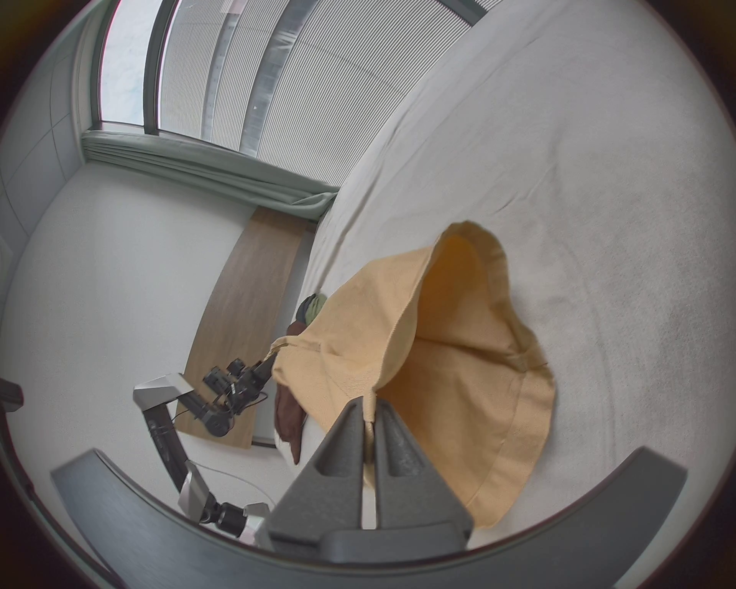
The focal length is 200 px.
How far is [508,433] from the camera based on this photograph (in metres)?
0.095

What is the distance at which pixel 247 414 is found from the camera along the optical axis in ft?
2.518

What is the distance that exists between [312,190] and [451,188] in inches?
46.84

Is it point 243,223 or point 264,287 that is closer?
point 264,287

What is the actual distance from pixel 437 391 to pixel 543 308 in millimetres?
98

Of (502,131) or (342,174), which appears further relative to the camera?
(342,174)

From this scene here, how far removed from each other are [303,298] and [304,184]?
30.13 inches

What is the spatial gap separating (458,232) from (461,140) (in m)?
0.243

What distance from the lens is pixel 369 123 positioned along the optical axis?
0.897 m

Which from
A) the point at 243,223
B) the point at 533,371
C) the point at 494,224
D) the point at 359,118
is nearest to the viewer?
the point at 533,371

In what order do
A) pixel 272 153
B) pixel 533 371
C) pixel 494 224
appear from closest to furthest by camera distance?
pixel 533 371 < pixel 494 224 < pixel 272 153

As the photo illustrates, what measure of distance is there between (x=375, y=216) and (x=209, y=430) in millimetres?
662

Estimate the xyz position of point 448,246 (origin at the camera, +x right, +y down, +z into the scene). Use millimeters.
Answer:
(56, -34, 130)

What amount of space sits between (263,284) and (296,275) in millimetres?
220

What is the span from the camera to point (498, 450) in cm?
9.5

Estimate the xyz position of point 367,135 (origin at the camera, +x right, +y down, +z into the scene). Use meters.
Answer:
(-0.006, -0.914, 0.959)

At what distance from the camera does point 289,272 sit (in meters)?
1.189

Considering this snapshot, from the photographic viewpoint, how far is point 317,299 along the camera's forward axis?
1.996ft

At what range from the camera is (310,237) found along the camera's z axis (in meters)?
1.418

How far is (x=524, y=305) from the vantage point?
12.3cm

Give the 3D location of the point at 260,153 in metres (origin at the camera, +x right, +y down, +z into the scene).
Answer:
(-0.701, -0.912, 1.023)

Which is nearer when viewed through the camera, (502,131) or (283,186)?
(502,131)

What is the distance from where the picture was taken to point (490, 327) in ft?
0.414
